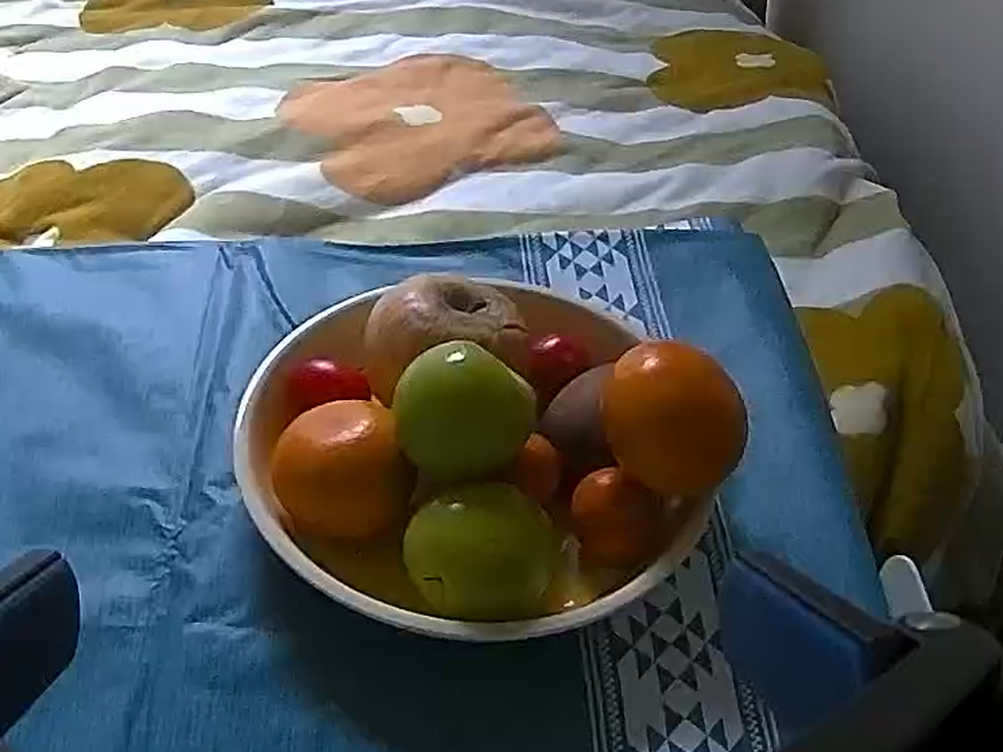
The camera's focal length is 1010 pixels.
1. On a centred gripper, which side is a bumper pad against the big orange at [673, 410] least needed, right or left?
A) left
B) right
A
2. Working right-to-left across the frame, which of the big orange at [673, 410] and the green apple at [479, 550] gets handled last, the green apple or the big orange at [673, 410]?
A) the green apple
B) the big orange
A
3. Would the bowl at [336, 330] be cut away before the middle if you cropped the photo bit by bit from its left side?
A) yes
B) no
A
4. With y measured downward from the top of the image, whose center has the higher y number, the green apple or the big orange at [673, 410]?
A) the big orange
B) the green apple
B
5. In which direction, right or left, would the bowl at [336, 330] travel across the frame if it were brought toward the middle?
A) right
B) left
A
